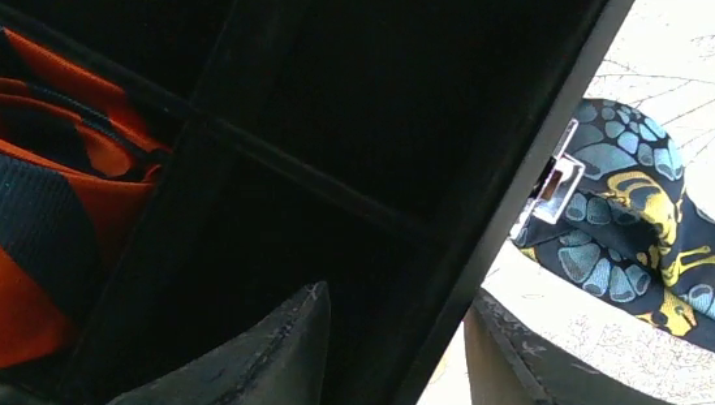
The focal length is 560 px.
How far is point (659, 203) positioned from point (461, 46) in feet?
0.239

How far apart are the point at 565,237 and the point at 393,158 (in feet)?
0.248

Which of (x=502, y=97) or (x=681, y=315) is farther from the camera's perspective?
(x=681, y=315)

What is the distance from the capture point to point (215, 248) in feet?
0.551

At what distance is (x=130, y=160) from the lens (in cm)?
15.4

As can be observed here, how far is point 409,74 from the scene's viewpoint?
156mm

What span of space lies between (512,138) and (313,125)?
5.8cm

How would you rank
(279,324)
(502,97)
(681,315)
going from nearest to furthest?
(279,324)
(502,97)
(681,315)

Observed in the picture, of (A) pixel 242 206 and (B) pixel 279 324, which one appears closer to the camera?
(B) pixel 279 324

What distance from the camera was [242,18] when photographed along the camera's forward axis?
14.7cm

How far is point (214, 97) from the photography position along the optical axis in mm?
150

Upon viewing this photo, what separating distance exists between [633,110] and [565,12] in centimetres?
4.4

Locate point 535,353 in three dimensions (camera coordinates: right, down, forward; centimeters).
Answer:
(3.0, 2.6, 9.2)

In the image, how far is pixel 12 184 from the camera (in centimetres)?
12.4

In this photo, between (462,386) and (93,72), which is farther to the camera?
(462,386)

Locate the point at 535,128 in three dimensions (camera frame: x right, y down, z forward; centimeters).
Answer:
(4.1, -1.7, 12.8)

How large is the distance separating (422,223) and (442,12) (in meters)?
0.058

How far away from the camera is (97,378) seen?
0.160 metres

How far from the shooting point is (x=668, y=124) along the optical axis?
0.197 meters

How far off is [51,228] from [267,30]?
0.073m

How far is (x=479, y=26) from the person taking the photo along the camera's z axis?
150 millimetres

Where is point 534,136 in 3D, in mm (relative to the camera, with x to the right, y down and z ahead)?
(41, -15, 127)

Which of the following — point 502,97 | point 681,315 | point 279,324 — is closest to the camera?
point 279,324
